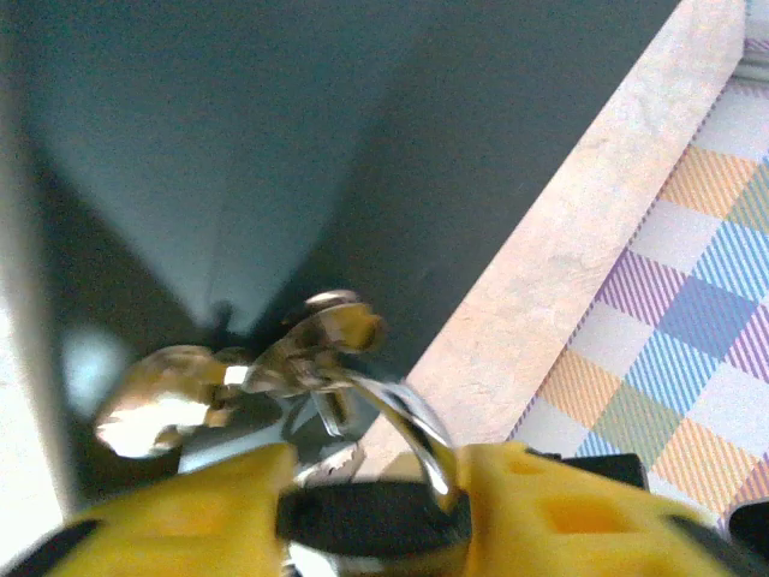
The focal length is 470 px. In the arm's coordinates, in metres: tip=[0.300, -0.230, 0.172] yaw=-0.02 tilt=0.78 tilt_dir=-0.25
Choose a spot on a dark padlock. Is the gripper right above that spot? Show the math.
Dark padlock: pixel (361, 519)
Spot straight below the gripper: (109, 220)
Gap right in the image ≈ -0.011 m (as if seen from straight overhead; perspective puts the point's pixel right of the landing spot)
Gap up in the image ≈ 0.004 m
Image right, in the arm's axes = (cos(yaw), sin(yaw)) = (cos(-0.02), sin(-0.02)) = (1.000, -0.020)
Image up, in the arm's axes = (-sin(yaw), cos(yaw)) = (0.020, 1.000)
Move = gap right × image right + gap up × image up = -0.011 × (1.000, -0.020) + 0.004 × (0.020, 1.000) = (-0.011, 0.004) m
New position = tip + move = (0.300, -0.230) + (-0.011, 0.004) = (0.289, -0.226) m
Length of the move = √((-0.011)² + 0.004²) = 0.012 m
Lined up (within 0.02 m)? 0.012 < 0.02, so yes
